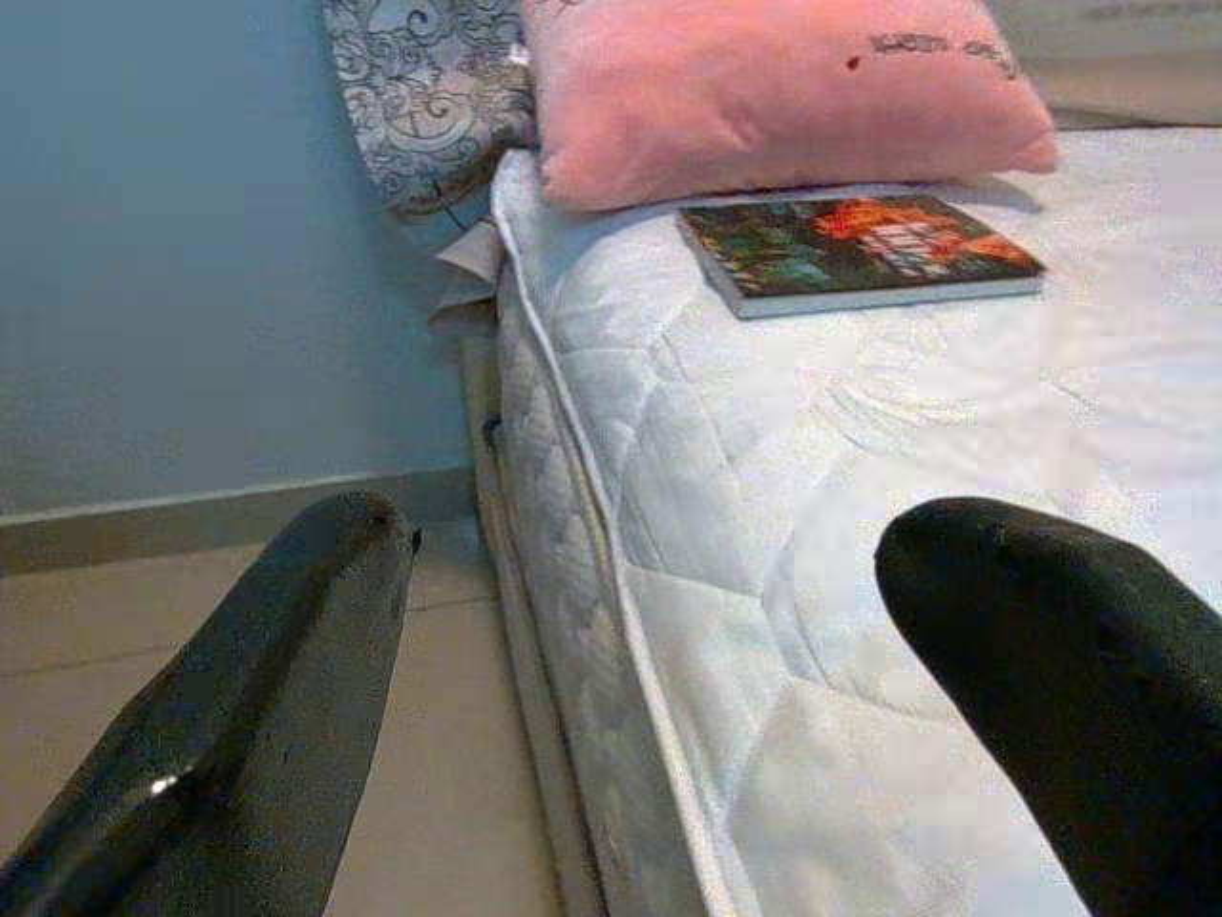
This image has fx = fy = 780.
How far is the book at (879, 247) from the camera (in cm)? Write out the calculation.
Real span ≈ 20.9 cm
Edges: (699, 263), (1005, 236)
Span in the image = √((1005 − 699)² + (263 − 236)²) = 307 px
Distance from the camera = focal length × real span / span in the image = 780 × 20.9 / 307 = 53.1 cm
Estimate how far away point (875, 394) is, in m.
0.391
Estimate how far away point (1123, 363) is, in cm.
41.5
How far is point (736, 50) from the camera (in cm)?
54.4
